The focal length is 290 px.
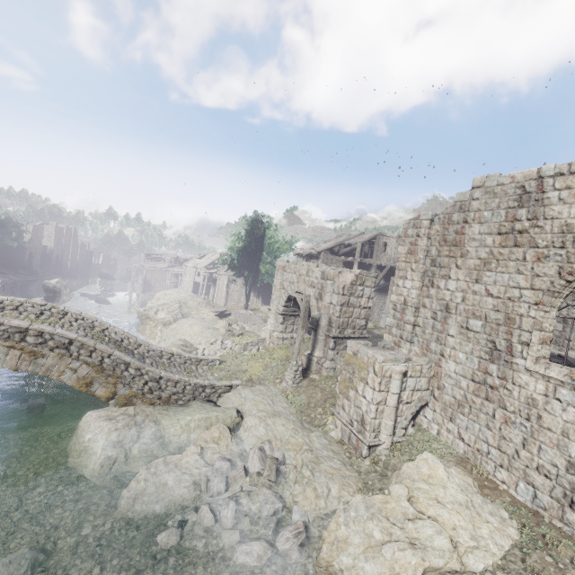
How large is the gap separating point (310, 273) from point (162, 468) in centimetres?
1242

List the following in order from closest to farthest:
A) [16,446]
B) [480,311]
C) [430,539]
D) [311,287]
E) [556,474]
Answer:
[430,539], [556,474], [480,311], [16,446], [311,287]

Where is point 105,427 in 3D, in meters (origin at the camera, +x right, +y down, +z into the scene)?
(-6.82, 5.24, 10.77)

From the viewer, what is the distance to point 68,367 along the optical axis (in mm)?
11133

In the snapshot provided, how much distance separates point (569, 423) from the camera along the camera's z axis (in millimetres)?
7531

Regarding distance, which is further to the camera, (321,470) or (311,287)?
(311,287)

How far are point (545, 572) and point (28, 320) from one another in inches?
736

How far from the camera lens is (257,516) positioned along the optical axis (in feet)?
27.2

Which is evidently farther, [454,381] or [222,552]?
[454,381]

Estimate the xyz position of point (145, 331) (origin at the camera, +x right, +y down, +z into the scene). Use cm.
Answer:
(-1360, 419, 2762)

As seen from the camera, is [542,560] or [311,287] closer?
[542,560]

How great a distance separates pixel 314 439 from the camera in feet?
36.7

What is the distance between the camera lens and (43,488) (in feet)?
30.3

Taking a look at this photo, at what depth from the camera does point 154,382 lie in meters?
12.9

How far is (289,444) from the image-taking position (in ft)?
36.1

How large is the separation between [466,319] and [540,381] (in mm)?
2653

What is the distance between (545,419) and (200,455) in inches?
420

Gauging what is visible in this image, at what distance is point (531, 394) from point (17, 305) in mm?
19980

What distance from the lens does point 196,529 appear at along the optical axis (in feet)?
26.1

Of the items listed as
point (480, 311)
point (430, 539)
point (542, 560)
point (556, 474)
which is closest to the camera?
point (430, 539)

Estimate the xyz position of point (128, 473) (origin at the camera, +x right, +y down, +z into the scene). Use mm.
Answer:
(-5577, 6488, 10055)

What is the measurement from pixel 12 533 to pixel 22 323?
625 centimetres

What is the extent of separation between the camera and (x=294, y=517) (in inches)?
321
